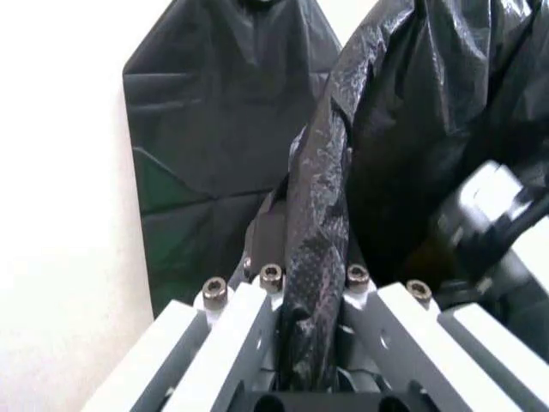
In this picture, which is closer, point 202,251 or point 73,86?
point 73,86

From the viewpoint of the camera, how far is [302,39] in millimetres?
361

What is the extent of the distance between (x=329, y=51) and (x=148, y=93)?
0.784 feet

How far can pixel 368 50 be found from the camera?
0.130 m

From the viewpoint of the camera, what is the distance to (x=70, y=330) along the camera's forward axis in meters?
0.348

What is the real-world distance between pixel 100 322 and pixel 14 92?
0.219 m

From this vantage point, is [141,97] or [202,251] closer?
[141,97]

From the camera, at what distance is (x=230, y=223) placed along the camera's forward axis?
0.374 meters

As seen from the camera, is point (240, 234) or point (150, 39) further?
point (240, 234)

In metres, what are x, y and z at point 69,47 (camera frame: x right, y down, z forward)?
(-0.213, -0.125, 0.286)

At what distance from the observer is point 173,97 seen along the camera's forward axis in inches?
12.60

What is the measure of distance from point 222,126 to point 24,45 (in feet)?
0.668

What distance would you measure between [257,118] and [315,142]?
25.5cm

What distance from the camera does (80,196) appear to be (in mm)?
319

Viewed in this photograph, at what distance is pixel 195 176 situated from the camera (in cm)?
34.7

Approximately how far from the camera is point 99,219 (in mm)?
332

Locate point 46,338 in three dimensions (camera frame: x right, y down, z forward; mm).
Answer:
(-280, 122, 339)
